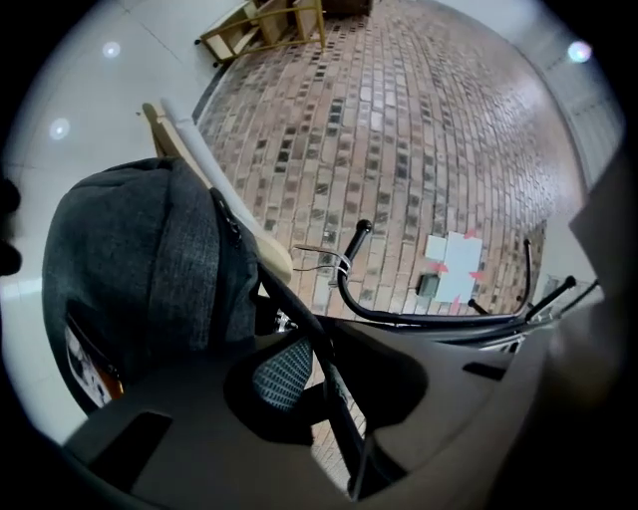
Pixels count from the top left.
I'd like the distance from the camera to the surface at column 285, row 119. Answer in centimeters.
Along the camera's viewing axis, the surface at column 285, row 119 is 54.1 cm out.

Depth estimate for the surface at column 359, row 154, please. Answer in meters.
Along the camera's viewing axis, the surface at column 359, row 154 is 0.528 m out.

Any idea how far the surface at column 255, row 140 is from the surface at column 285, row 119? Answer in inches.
Going straight from the surface at column 255, row 140 to the surface at column 285, row 119 covers 6.7 in.

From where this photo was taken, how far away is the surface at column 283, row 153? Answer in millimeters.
From the lens, the surface at column 283, row 153 is about 556 mm away.

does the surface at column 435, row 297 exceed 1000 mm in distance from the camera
no

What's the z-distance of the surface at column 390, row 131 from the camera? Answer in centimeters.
Seen from the camera, the surface at column 390, row 131 lies at a depth of 50.4 cm.

